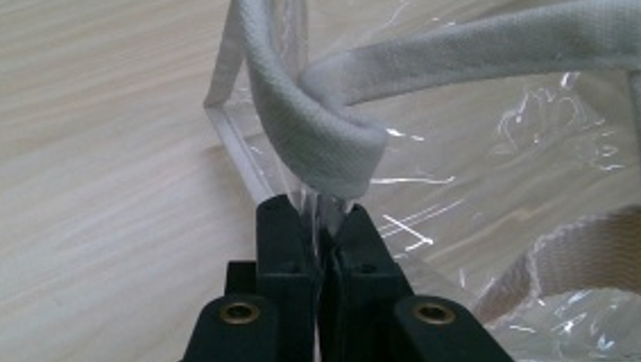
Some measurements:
Is it the case that the point at x=193, y=152 is closer to the camera than the point at x=28, y=329? Format: JSON -> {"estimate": false}
Is it the case that the point at x=442, y=335 is closer to the camera than the point at x=331, y=23? Format: JSON -> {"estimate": true}
Is it the case that the point at x=234, y=207 is closer to the camera than the point at x=415, y=102? Format: JSON -> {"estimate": true}
I'd like to know the distance between the point at x=415, y=102 and the point at x=442, y=335. Report lengths in inches. Format: JSON -> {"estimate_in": 9.7}
So how far away from us is the point at x=116, y=220 in this picture in inches? Format: JSON -> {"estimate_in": 9.8}
I need the actual distance from the point at x=193, y=152 to the point at x=116, y=220, not the on-screen one. Report lengths in inches. Format: JSON -> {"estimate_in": 2.2}
Distance between the point at x=28, y=329 and the point at x=331, y=23 please
Report lengths in inches. Format: JSON -> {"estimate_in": 9.8}
